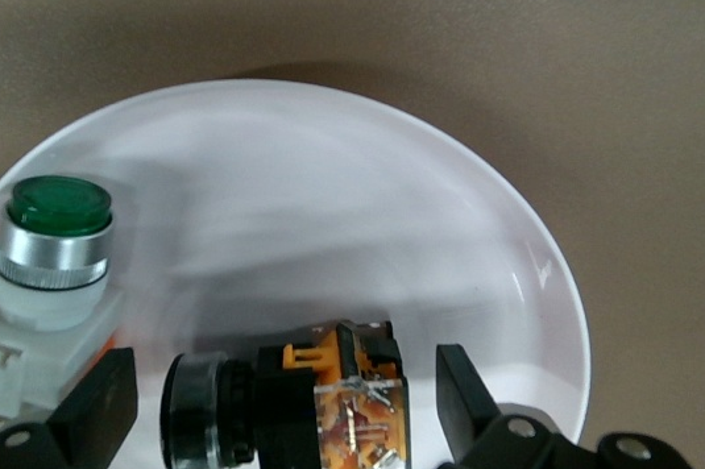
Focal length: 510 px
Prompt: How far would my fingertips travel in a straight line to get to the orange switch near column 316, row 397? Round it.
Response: Roughly 1 inch

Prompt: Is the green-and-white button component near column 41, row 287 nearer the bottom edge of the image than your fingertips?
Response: No

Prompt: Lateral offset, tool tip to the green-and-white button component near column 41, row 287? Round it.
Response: Left 2 inches

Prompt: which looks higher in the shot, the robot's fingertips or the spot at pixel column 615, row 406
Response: The robot's fingertips

